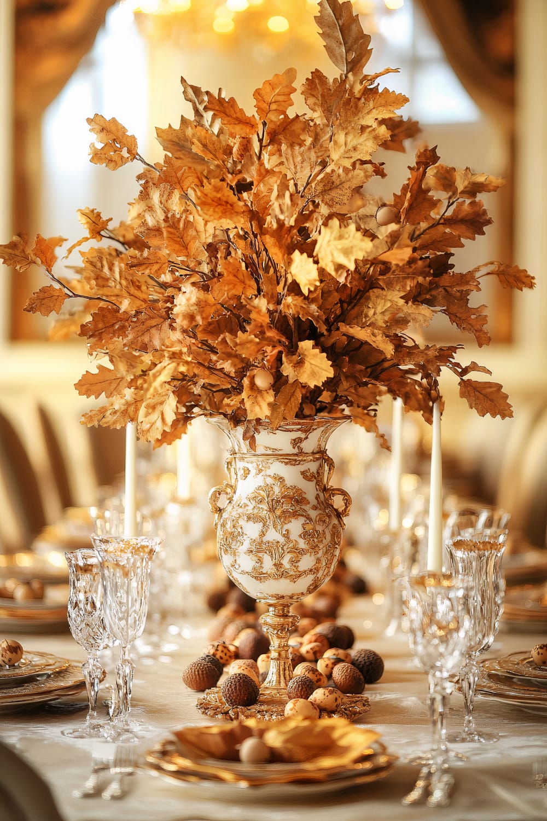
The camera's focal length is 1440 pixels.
How far does the camera sit from the white taper candle located at (435, 495)? Roughly is fine. -> ~1.8 m
how far between the white and gold vase located at (278, 525) and the gold-rimmed plate located at (267, 786)
Roughly is fine. -> ~0.5 m
Can you tell how far the white and gold vase is from the camera? Roughly is fine. -> ~1.9 m
Camera-wise, the spot at pixel (226, 137) or the gold leaf-shaped dish, which is closer? -> the gold leaf-shaped dish
